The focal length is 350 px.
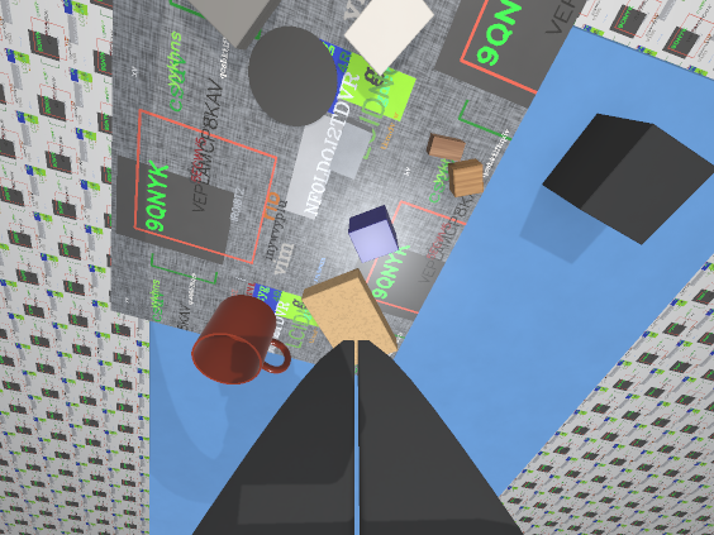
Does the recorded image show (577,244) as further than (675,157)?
Yes

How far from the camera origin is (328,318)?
0.483 metres

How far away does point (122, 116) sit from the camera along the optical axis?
0.385m

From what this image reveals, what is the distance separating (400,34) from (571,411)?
0.646 meters

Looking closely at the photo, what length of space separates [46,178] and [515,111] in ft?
5.019

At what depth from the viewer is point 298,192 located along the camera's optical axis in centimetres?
42.3

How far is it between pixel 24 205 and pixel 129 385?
92.7 cm

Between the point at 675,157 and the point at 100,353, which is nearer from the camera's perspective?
the point at 675,157

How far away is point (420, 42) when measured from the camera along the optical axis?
342 millimetres

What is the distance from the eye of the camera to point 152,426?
2.152 feet

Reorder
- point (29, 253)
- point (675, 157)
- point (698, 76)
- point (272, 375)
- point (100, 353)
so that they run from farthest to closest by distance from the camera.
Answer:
1. point (100, 353)
2. point (29, 253)
3. point (272, 375)
4. point (698, 76)
5. point (675, 157)

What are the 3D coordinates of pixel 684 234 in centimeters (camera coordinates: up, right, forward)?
(4.3, 42.0, 43.9)

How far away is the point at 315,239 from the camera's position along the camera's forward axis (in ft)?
1.487

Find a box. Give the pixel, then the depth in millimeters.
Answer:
[389, 23], 303 millimeters

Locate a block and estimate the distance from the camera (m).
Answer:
(351, 148), 0.353 m

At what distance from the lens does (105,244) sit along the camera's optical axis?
4.444ft

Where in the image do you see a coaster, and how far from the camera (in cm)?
(293, 76), 35.7 cm

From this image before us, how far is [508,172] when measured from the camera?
0.406 meters

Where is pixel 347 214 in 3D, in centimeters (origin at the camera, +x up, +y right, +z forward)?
(6.7, -1.2, 43.5)

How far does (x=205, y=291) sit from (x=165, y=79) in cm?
26.8
